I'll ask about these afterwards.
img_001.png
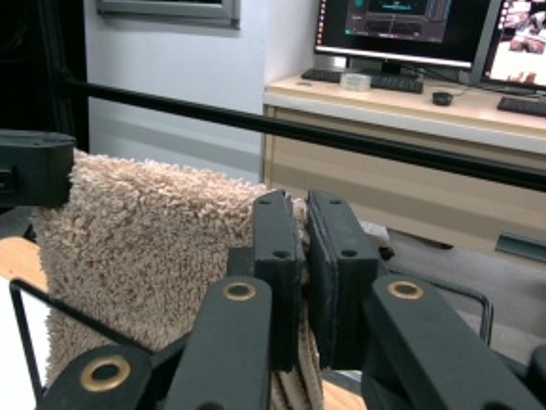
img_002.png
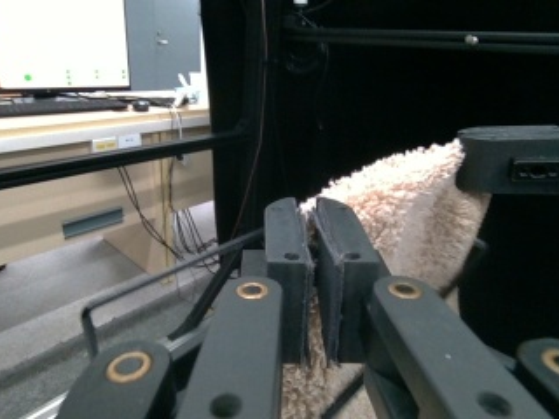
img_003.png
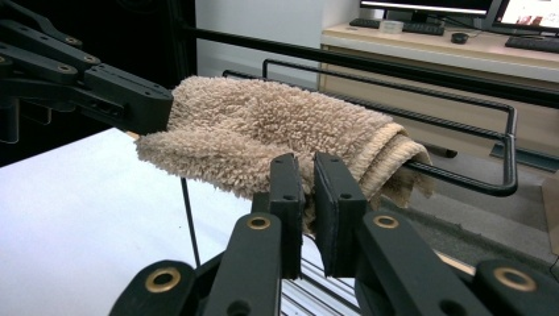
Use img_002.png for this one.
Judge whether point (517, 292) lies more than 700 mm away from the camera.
Yes
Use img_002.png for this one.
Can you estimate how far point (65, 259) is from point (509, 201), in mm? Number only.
1787
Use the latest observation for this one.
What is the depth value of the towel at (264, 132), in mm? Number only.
142
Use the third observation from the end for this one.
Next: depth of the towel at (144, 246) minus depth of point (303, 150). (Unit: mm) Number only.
-1304
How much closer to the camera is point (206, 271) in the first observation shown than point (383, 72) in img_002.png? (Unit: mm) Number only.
944
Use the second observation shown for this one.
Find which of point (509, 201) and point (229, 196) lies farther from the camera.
point (229, 196)
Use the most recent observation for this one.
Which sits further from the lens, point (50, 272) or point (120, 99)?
point (50, 272)
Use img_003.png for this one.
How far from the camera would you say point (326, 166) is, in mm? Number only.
95
